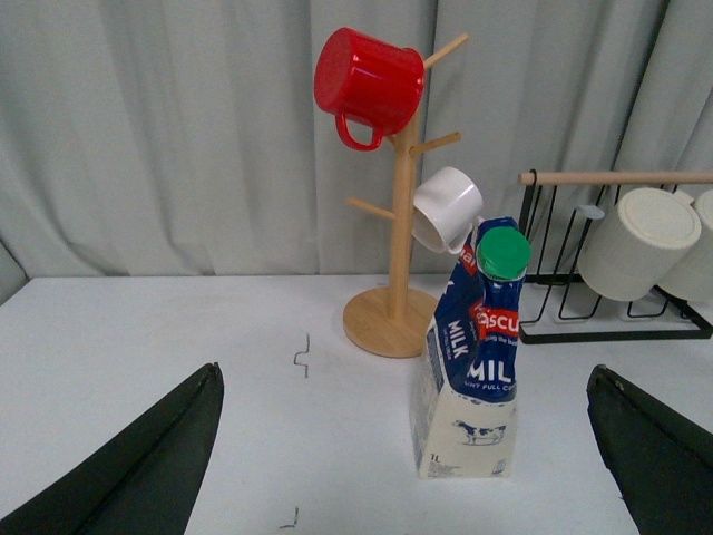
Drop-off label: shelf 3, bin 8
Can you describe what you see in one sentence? On a white table in front of pale grey curtains, I see a wooden stand holding a red mug and a white mug, a blue and white carton with a green cap, and a black rack with cream cups on the right.
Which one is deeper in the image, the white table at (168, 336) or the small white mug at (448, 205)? white table
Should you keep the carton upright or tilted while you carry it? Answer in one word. Upright
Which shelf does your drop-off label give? Shelf 3
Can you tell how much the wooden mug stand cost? No, I can't tell its price.
